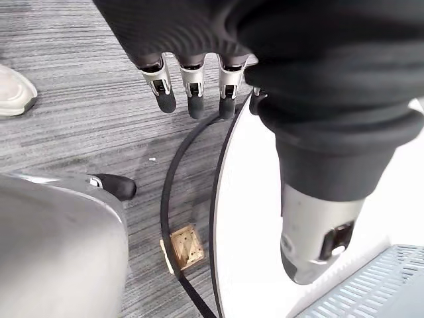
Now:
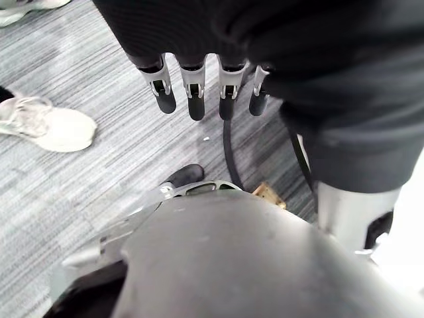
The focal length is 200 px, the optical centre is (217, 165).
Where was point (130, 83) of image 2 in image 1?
[95, 73]
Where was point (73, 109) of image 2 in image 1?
[16, 71]
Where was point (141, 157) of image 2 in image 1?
[70, 151]
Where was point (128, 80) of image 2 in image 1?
[95, 69]
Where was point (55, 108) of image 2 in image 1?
out of view
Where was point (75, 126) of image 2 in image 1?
[9, 89]
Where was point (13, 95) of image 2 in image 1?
out of view
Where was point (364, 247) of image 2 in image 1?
on the gripper
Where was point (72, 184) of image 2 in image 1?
out of view
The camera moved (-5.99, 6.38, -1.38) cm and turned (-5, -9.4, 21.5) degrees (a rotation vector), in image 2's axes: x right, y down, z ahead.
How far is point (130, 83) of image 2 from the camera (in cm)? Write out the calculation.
Same point in image 1: (95, 73)
Lens distortion: small
Corrected for the turn = (95, 73) rotated by (5, 9.4, -21.5) degrees = (107, 104)
Disparity in x = 107 − 130 = -23 px
Pixels from centre = 107 − 217 = -110 px
Depth = (focal length × move right − pixels from centre × move ahead) ÷ disparity = (200 × (-5.99) − (-110) × (-1.38)) ÷ (-23) = (-1198 − 151.8) ÷ (-23) = -1349.8 ÷ (-23) = 58.7 cm
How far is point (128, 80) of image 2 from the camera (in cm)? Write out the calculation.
Same point in image 1: (95, 69)
Lens distortion: small
Corrected for the turn = (95, 69) rotated by (5, 9.4, -21.5) degrees = (105, 101)
Disparity in x = 105 − 128 = -23 px
Pixels from centre = 105 − 217 = -112 px
Depth = (focal length × move right − pixels from centre × move ahead) ÷ disparity = (200 × (-5.99) − (-112) × (-1.38)) ÷ (-23) = (-1198 − 154.56) ÷ (-23) = -1352.56 ÷ (-23) = 58.8 cm
